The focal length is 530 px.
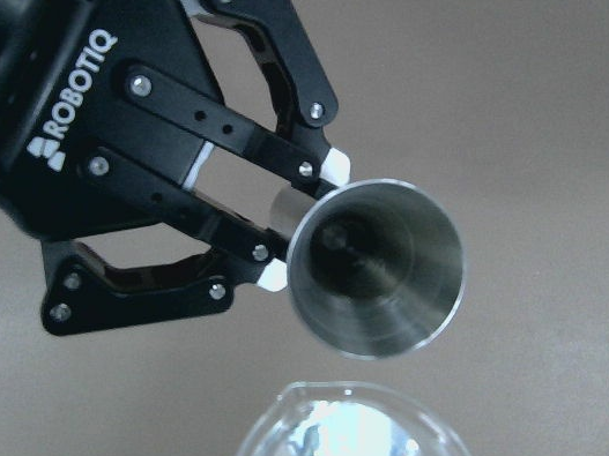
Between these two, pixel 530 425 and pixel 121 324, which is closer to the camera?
pixel 121 324

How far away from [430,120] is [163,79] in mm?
254

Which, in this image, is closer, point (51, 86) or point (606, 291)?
point (51, 86)

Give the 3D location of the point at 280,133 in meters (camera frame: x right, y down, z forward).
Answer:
(-0.008, -0.031, 0.175)

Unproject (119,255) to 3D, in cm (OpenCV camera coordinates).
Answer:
(-13.1, 2.0, 37.5)

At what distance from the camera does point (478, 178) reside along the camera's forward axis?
0.366 metres

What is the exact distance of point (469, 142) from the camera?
36.4cm

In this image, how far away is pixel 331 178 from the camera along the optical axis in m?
0.173

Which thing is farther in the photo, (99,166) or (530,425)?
(530,425)

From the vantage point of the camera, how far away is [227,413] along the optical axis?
0.387 metres

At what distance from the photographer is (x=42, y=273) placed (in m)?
0.377

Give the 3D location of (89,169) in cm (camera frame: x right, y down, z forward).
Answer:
(-5.8, -1.6, 14.3)

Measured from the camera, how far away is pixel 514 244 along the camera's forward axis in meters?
0.371

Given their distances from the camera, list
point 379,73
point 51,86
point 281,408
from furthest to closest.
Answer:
point 281,408 > point 379,73 > point 51,86

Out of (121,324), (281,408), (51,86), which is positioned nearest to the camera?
(51,86)

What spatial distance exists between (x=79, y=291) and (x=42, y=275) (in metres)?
0.251

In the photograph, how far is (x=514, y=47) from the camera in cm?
35.7

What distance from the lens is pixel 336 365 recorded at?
1.253 feet

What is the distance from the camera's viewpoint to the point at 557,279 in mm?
373

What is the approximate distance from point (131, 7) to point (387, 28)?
254 mm

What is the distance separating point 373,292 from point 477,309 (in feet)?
0.711

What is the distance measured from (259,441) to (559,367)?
22.0 cm

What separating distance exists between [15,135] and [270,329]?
267 millimetres
